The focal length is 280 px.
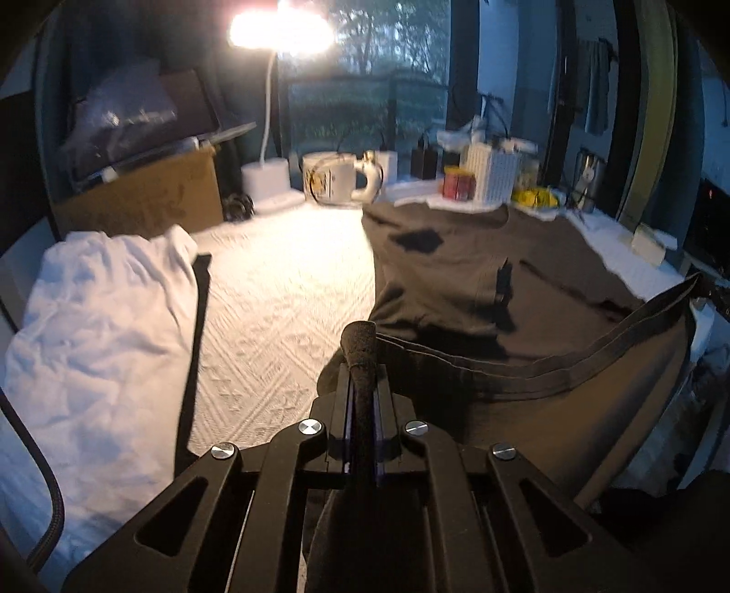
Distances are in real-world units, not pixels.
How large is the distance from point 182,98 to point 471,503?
0.53 meters

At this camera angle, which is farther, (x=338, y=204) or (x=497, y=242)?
(x=338, y=204)

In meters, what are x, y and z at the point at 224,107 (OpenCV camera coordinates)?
(-0.230, -0.322, 0.342)

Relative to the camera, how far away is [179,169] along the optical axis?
0.981 feet

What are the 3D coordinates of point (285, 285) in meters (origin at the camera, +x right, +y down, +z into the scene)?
(-0.079, -0.017, 0.281)

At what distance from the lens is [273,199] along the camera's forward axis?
453 millimetres

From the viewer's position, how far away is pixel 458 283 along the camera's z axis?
27.2cm

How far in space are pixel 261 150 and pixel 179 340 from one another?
1.252ft

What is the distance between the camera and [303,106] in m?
0.46

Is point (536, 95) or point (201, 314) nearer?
point (201, 314)

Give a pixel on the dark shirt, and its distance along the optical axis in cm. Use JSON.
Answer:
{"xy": [479, 273], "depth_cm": 29.4}

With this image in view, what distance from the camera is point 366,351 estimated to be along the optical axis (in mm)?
117

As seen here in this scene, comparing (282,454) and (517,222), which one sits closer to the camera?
(282,454)

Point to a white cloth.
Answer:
(100, 319)

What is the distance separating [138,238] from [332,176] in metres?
0.32

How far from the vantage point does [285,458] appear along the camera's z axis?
63mm

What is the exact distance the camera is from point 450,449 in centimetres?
6.6

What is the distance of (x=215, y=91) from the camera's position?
32.0 cm

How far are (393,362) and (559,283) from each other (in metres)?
0.27
